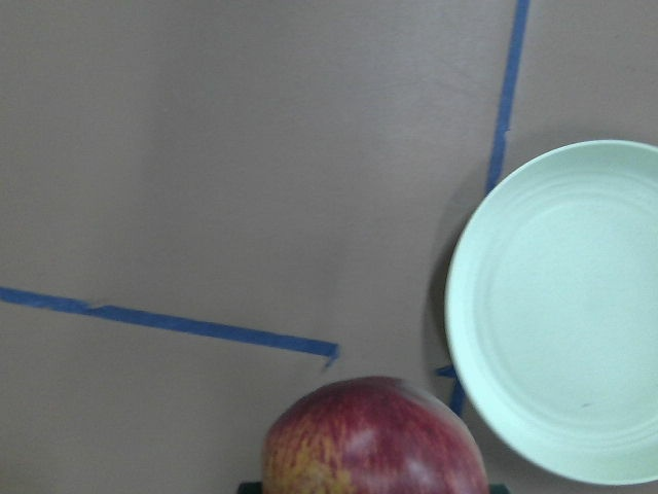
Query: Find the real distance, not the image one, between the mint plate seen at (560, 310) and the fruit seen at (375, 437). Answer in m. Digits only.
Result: 0.248
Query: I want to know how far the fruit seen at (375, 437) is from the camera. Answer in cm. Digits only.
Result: 14.6
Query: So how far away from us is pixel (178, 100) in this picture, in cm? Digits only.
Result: 35.1
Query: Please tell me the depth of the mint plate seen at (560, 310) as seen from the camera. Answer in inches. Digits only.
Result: 13.4
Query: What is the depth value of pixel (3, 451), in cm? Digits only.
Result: 33.0
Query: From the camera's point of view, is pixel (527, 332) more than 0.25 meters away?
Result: Yep.
